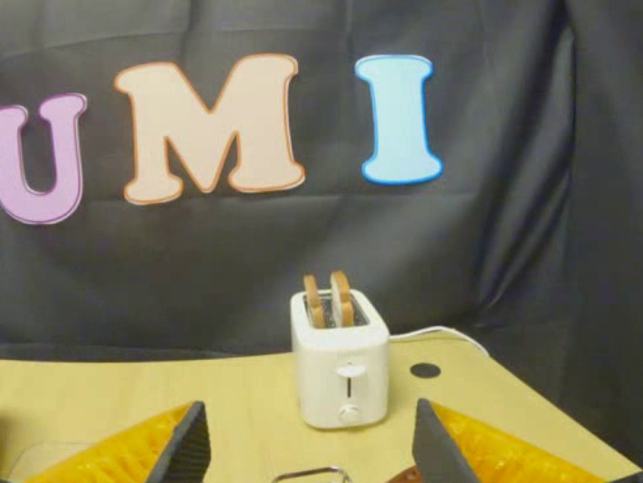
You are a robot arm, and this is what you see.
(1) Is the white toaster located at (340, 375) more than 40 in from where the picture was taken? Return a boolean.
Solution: False
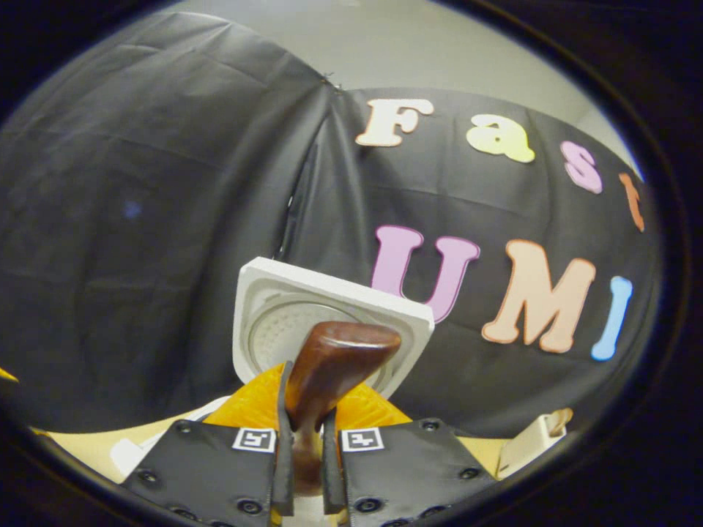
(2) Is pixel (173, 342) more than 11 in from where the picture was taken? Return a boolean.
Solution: True
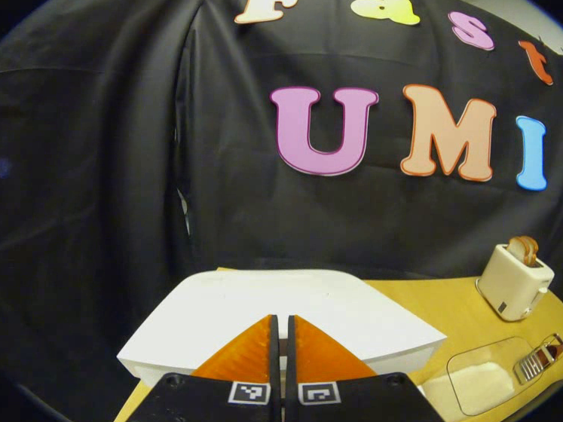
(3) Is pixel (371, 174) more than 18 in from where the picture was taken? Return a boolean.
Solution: True
